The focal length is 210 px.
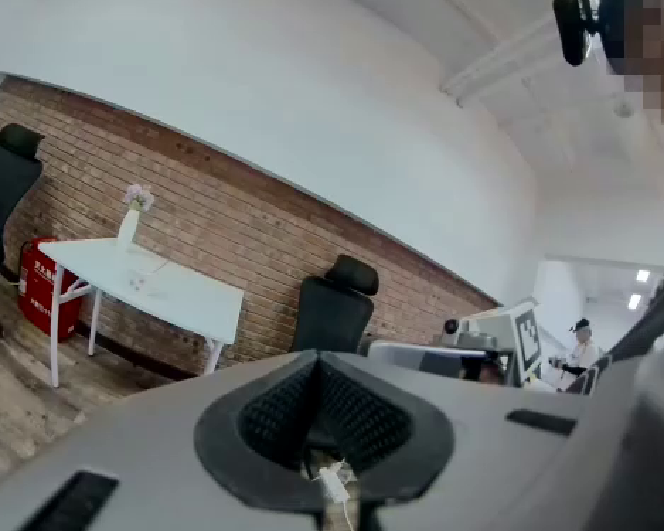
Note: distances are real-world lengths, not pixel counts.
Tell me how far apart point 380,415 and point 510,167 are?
279.2 cm

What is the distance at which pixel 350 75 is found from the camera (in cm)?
109.8

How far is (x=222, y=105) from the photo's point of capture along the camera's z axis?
885 millimetres

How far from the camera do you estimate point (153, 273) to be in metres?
0.774

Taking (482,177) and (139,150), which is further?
(482,177)

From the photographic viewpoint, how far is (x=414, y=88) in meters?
1.275

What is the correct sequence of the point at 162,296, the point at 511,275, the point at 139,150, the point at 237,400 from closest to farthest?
the point at 237,400 < the point at 162,296 < the point at 139,150 < the point at 511,275

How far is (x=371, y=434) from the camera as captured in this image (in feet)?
0.247

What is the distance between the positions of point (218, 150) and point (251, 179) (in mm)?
264

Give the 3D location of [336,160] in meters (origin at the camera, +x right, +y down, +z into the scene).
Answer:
(0.030, -0.609, 1.156)

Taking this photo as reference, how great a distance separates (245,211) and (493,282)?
227.3 centimetres

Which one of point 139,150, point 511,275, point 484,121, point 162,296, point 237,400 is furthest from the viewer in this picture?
point 511,275

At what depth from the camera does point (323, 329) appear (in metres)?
1.273

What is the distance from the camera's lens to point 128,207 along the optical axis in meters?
0.904

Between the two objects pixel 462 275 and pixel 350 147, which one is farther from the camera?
pixel 462 275

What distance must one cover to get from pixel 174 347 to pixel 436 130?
2.408m

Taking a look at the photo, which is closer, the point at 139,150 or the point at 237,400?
the point at 237,400

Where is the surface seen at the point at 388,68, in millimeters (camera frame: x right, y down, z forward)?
(443, -1425, 1180)

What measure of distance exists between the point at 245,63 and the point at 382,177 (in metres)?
1.104

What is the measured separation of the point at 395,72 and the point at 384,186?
3.044 ft

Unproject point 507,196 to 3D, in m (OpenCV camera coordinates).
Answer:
(1.826, -0.675, 1.815)

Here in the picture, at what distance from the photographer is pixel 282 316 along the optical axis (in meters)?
1.330

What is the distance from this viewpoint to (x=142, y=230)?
0.957 metres
